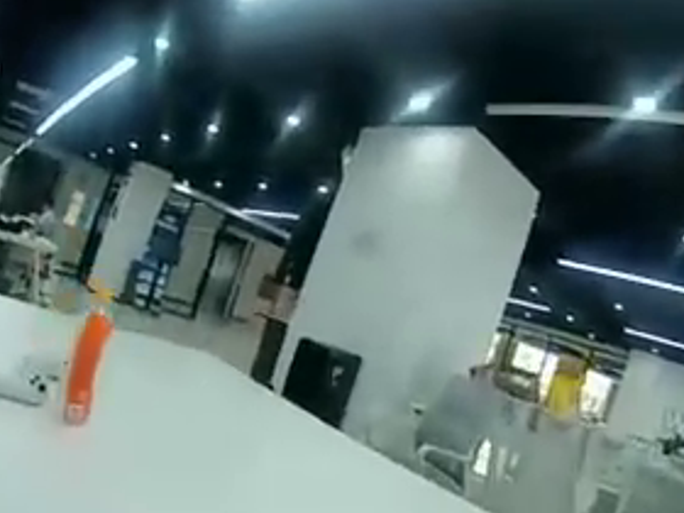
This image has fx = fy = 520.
Question: which is deeper point (453, 309) or point (585, 467)
Answer: point (453, 309)

Question: which is deeper point (560, 1) or point (130, 440)
Answer: point (560, 1)

Question: which is deeper point (558, 460) or point (682, 184)
Answer: point (682, 184)

Question: how far away is point (682, 184) from point (560, 1)
Measure in m. Number only.
Answer: 1.76

